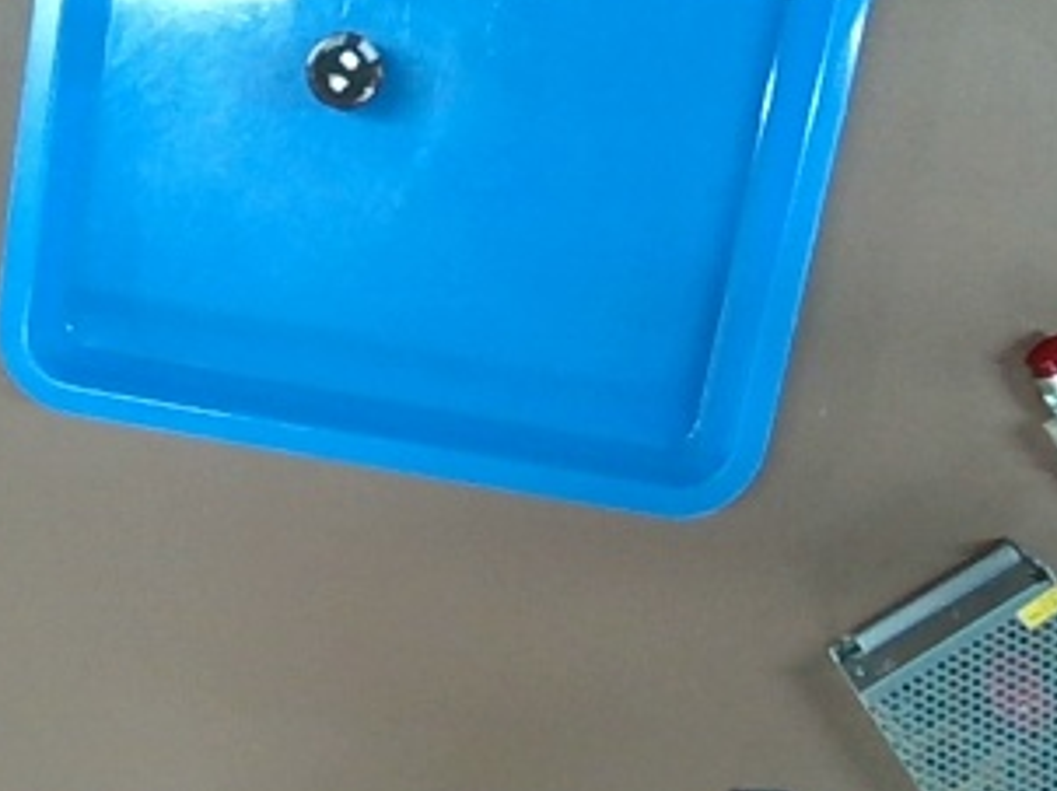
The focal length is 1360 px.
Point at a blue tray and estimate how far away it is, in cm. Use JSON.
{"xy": [425, 131], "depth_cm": 58.7}
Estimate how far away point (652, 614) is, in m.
0.63
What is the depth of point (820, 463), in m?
0.62
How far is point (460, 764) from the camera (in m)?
0.65
